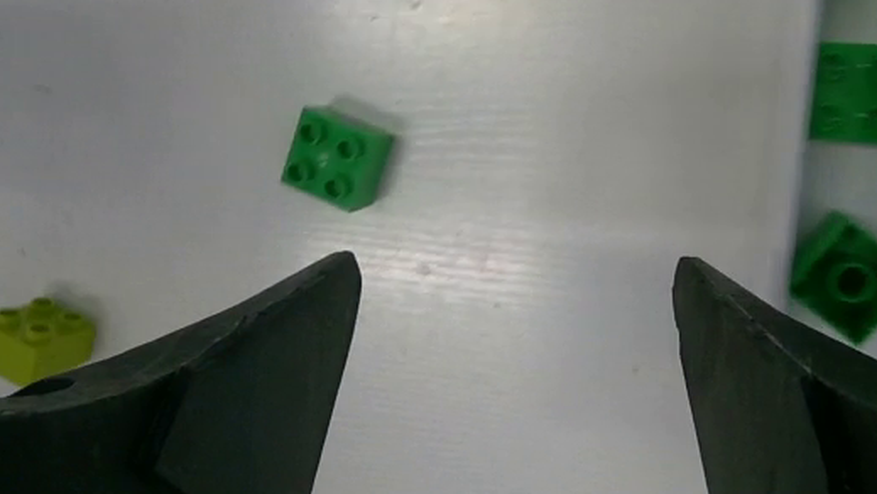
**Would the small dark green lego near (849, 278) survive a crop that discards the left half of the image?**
yes

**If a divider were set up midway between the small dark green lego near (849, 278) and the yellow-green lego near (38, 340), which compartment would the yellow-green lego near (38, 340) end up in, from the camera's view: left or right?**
left

